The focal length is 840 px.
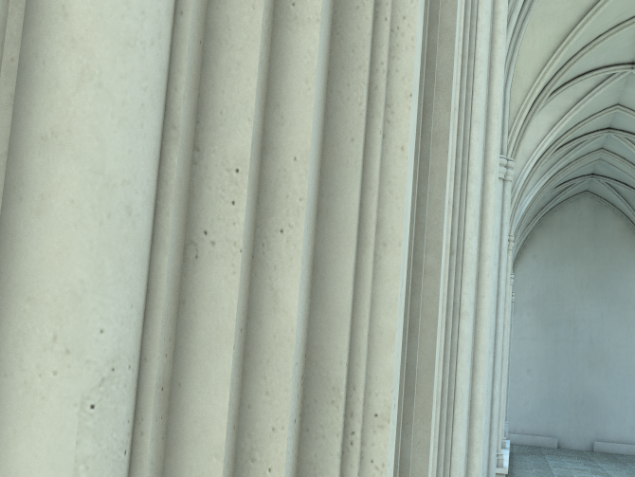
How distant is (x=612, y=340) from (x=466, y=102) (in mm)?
22231

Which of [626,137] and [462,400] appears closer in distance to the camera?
[462,400]

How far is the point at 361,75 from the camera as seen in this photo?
0.79 m

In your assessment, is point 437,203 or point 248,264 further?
point 437,203

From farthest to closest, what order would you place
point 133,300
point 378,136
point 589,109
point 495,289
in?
1. point 589,109
2. point 495,289
3. point 378,136
4. point 133,300

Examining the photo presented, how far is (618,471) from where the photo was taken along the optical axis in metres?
18.2

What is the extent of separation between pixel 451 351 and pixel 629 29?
460 inches

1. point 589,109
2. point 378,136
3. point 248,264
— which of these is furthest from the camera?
point 589,109

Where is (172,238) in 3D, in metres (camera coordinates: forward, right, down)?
(0.69, -0.12, 0.00)

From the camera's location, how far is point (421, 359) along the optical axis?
116 cm

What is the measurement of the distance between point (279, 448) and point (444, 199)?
0.59 meters

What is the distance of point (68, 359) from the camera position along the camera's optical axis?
0.63 m

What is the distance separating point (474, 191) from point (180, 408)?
3.99 meters

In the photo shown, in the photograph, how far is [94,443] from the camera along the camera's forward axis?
63cm

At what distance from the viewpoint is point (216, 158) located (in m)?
0.73

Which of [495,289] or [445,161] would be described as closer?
[445,161]

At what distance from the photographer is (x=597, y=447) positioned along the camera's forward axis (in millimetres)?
24425

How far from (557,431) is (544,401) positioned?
0.93m

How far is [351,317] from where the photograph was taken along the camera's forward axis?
0.76 m

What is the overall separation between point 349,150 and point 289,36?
11 cm

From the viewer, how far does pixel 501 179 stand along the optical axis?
30.1 feet

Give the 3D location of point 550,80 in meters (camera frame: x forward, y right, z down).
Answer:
(14.00, 3.80, -2.58)

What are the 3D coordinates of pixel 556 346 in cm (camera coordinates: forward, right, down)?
(2534, 721, 326)
